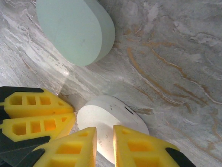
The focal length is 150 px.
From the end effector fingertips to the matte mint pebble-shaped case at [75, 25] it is 0.069 m.
